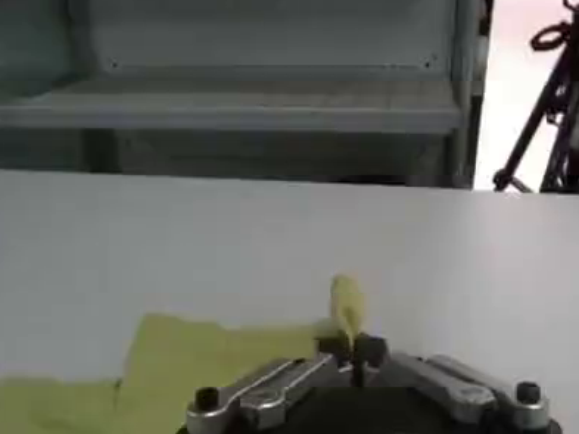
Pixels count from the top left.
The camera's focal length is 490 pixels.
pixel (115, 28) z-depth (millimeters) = 1269
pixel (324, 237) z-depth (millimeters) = 317
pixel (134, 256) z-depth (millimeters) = 314
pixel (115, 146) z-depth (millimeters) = 1374
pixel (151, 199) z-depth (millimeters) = 395
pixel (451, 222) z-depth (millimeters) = 321
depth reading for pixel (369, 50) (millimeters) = 1129
